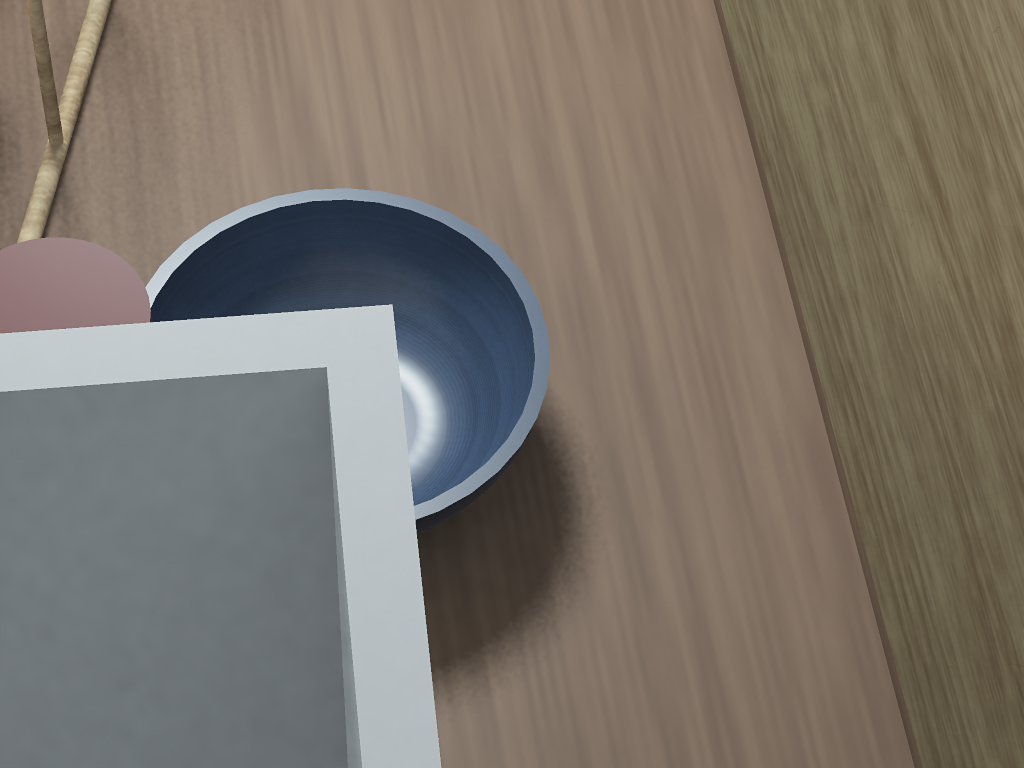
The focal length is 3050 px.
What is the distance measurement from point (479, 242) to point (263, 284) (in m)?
0.05

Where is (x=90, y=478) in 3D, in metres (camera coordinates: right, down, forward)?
(-0.052, 0.012, 0.376)

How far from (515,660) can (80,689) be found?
0.19 m

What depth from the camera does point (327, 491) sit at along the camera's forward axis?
1.259 ft

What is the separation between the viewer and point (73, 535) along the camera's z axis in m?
0.39

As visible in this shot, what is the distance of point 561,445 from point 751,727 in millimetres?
74

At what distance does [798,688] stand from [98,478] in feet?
0.80

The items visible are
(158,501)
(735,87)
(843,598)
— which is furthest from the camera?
(735,87)

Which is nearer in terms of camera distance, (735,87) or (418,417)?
(418,417)

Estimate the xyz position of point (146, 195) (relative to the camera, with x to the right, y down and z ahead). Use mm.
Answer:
(-79, -41, 659)

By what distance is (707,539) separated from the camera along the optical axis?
2.002 feet

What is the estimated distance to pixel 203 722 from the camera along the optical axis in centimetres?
42.8

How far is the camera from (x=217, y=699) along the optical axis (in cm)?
42.3

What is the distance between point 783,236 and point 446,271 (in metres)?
1.10

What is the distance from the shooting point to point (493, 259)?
0.61 metres

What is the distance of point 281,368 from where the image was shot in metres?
0.36

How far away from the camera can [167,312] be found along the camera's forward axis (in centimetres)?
61.3

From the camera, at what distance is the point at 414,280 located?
0.63 m

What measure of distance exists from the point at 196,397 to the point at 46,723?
0.260 feet

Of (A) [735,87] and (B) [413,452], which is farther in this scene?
(A) [735,87]

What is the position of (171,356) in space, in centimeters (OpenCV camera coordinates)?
(-4.0, -0.3, 36.3)

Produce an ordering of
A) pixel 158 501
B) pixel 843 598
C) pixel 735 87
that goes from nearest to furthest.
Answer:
pixel 158 501 < pixel 843 598 < pixel 735 87
